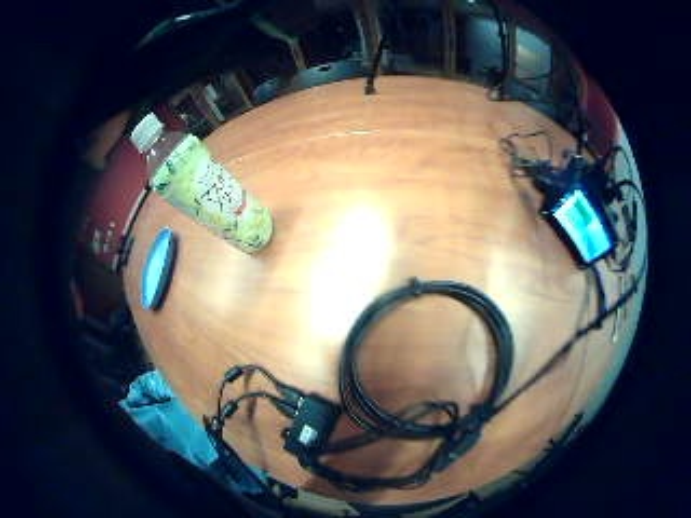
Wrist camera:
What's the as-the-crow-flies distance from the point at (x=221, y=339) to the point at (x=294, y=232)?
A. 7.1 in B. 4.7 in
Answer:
A. 7.1 in
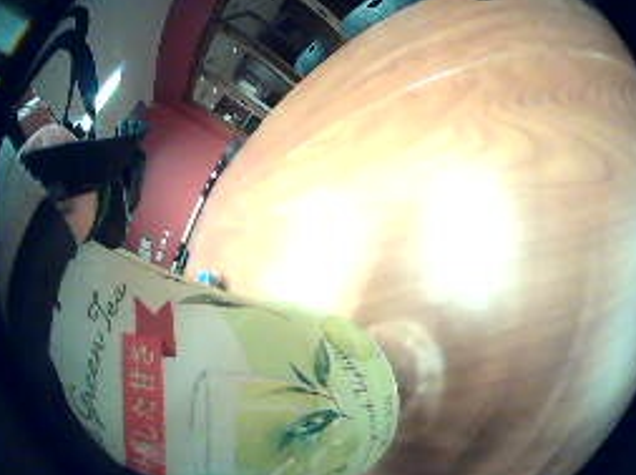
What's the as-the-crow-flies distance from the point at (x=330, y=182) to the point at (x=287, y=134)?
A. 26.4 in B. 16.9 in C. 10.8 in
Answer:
C. 10.8 in
